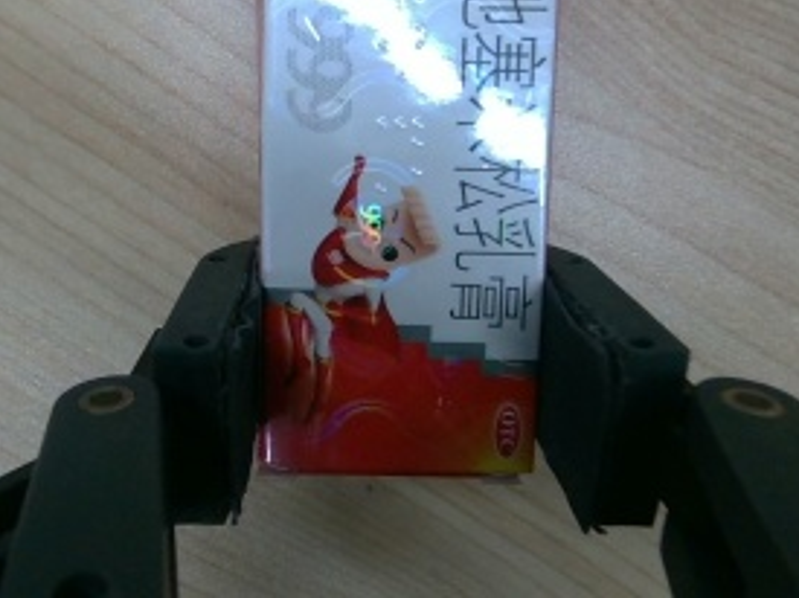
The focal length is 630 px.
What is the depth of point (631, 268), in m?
0.111
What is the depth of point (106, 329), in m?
0.115
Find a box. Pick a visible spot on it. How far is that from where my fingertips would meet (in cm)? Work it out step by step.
Where the fingertips would meet: at (383, 286), depth ≈ 11.2 cm
Box: at (408, 7), depth ≈ 8.0 cm
Ahead = object depth − fingertip depth = 8.0 − 11.2 = -3.2 cm
Right of the fingertips ≈ 0.1 cm
Down from the fingertips ≈ -3.7 cm
Straight-line distance = √(ahead² + right² + down²) = √((-3.2)² + 0.1² + (-3.7)²) = 4.9 cm
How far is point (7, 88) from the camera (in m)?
0.111
